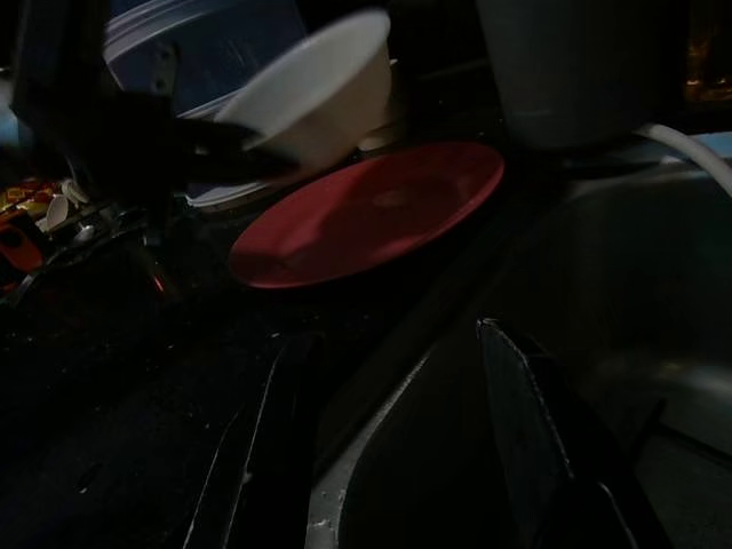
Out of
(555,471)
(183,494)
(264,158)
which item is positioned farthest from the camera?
(264,158)

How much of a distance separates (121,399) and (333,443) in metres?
0.160

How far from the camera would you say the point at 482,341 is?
11.0cm

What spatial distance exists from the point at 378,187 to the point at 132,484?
0.290 metres

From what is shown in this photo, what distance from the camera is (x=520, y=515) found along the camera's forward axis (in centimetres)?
7.7

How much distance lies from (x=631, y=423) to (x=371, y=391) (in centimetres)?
24.7

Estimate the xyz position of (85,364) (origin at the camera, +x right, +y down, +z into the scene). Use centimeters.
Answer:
(-22.1, 7.7, 36.2)

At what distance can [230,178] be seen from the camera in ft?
0.936

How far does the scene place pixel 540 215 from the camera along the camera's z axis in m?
0.327

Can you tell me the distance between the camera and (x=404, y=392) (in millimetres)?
251

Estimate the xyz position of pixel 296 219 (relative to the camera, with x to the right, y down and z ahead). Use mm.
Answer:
(-63, -43, 416)

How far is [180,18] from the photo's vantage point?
47.1 centimetres

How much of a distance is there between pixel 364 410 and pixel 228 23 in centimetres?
44.9

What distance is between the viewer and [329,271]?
30.0cm

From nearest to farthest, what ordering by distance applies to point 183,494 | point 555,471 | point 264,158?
1. point 555,471
2. point 183,494
3. point 264,158

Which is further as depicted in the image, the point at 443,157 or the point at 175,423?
the point at 443,157

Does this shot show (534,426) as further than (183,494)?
No

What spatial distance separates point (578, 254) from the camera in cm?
34.2

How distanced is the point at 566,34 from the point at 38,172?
1.054ft

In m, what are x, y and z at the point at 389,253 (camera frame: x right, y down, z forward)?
(0.015, -0.009, 0.311)

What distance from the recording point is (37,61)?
20.5 centimetres

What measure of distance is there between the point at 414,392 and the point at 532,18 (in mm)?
241

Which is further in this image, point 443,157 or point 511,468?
point 443,157
